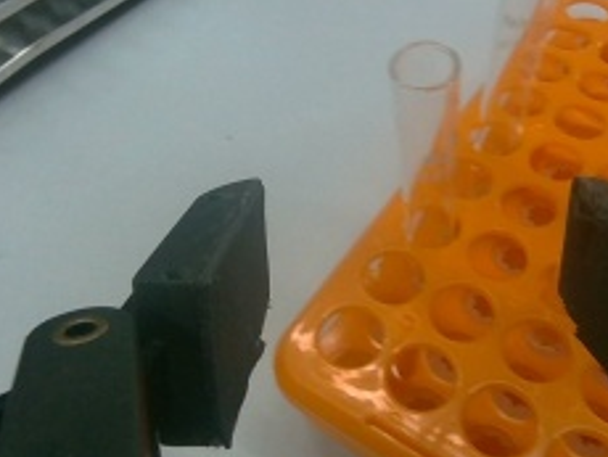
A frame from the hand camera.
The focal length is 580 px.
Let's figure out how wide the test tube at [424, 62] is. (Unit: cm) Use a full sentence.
The test tube at [424, 62] measures 1.3 cm across.
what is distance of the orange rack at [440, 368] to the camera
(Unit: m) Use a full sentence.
The orange rack at [440, 368] is at a depth of 0.153 m.
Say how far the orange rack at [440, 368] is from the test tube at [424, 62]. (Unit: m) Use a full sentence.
The direct distance between the orange rack at [440, 368] and the test tube at [424, 62] works out to 0.079 m.
